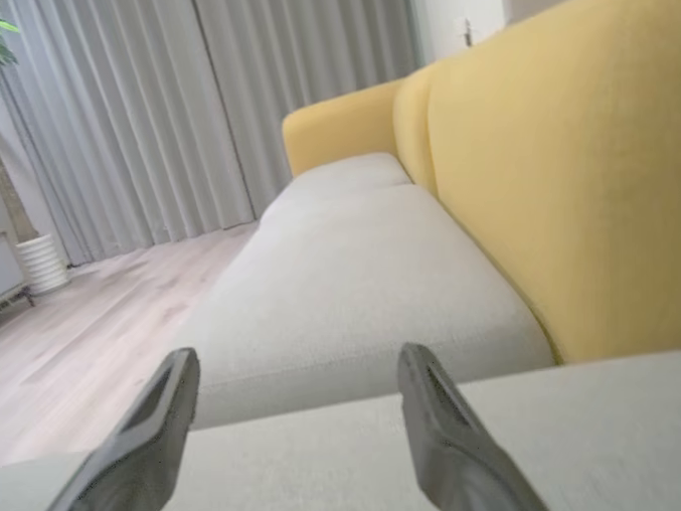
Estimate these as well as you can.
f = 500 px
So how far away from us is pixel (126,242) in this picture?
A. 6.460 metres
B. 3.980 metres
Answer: B
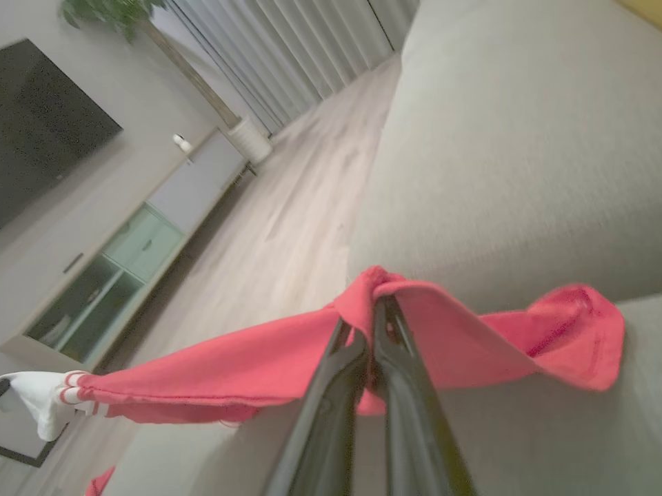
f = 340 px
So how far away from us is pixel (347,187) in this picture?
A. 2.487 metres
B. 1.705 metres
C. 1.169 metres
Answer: B
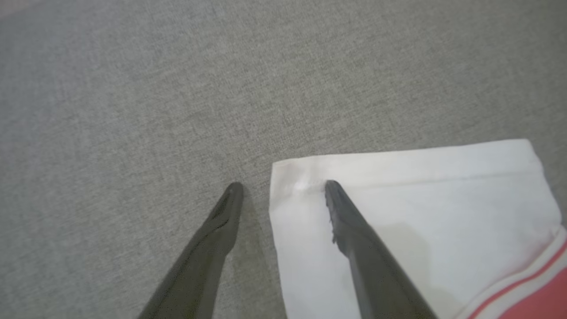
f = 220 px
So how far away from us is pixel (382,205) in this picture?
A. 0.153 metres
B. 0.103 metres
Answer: B
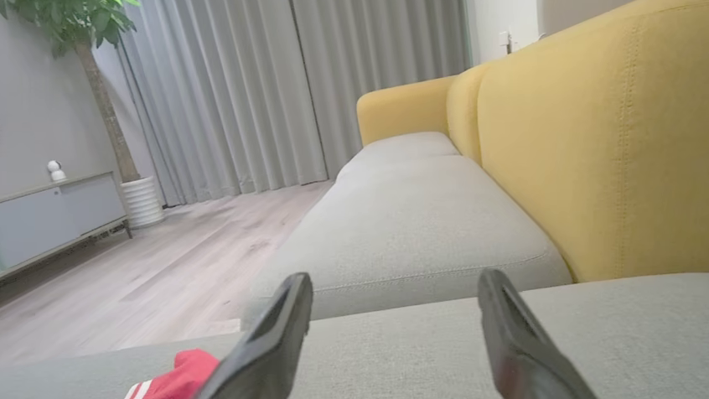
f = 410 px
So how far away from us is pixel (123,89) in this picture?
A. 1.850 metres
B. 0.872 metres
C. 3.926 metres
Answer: C
